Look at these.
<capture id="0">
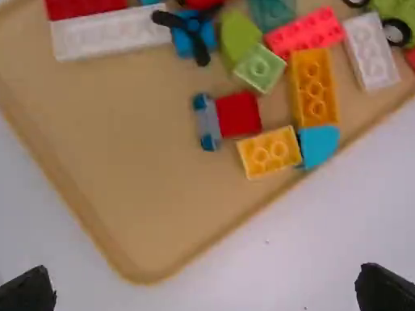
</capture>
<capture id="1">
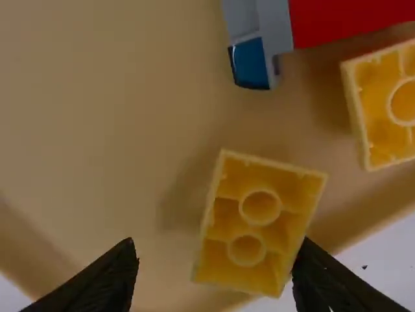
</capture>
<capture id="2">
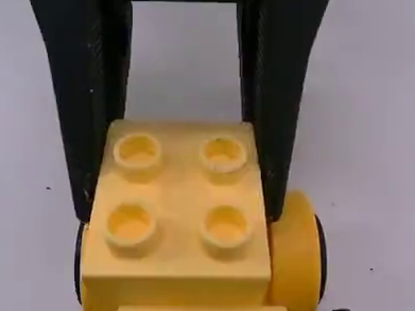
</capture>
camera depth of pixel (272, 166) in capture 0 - 10.3 in
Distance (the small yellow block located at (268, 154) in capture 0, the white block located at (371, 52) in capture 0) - 5.2 in
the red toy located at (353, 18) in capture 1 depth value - 2.5 in
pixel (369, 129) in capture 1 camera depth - 2.8 in
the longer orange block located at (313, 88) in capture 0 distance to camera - 10.5 in
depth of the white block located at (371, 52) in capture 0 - 11.0 in
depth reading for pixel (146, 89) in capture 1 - 3.6 in
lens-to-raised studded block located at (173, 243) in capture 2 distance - 2.9 in
